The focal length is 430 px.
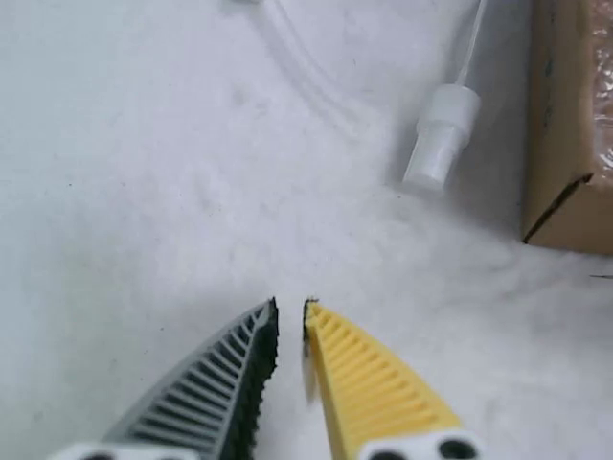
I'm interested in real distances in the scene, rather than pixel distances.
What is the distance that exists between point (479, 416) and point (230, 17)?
228mm

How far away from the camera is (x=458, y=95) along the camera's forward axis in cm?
17.9

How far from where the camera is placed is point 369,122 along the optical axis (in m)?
0.206

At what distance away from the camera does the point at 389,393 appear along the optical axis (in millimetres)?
95

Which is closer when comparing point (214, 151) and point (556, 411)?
point (556, 411)

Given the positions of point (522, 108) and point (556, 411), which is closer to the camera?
point (556, 411)

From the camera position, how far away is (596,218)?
14.1cm

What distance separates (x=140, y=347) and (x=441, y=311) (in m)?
0.121

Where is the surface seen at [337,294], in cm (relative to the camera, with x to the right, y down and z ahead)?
(1.2, 2.6, 17.6)

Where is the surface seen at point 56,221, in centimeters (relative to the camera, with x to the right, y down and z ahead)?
(-11.7, -0.4, 20.1)

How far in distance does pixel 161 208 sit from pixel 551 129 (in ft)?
0.536

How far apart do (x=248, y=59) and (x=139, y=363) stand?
15.7cm

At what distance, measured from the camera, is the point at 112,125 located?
8.63 inches

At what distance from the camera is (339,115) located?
0.209m

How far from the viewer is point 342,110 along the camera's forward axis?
8.27 inches

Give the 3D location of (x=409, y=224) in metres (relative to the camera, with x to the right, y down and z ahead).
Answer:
(0.043, -0.003, 0.184)

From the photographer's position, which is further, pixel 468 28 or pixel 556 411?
pixel 468 28

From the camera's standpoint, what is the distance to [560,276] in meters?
0.170

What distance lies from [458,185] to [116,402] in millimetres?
166

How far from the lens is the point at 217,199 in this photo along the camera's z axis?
19.8 cm

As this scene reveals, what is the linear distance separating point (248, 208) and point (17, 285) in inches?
4.19
